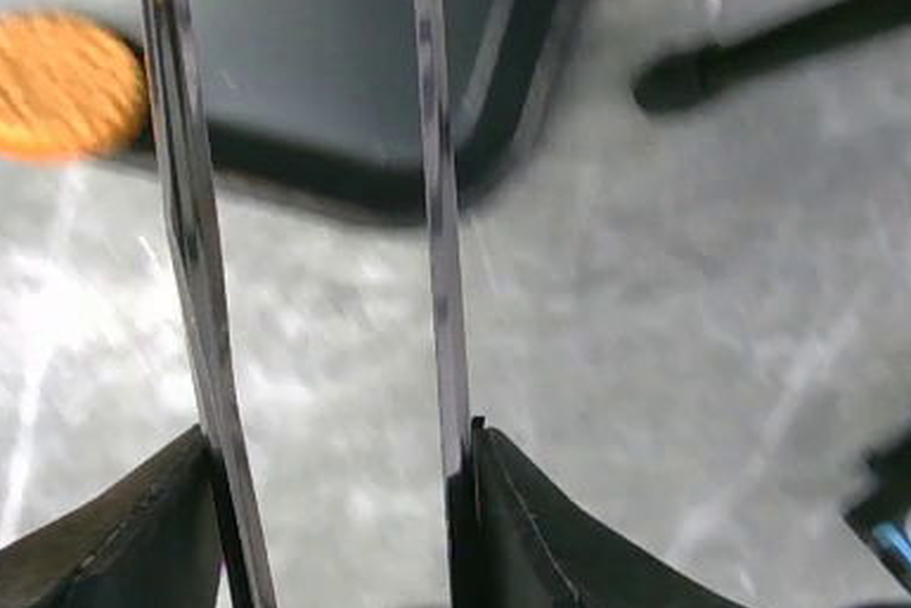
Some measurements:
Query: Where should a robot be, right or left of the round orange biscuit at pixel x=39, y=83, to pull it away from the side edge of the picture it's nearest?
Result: right
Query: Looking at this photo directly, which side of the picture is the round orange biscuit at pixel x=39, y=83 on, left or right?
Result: left
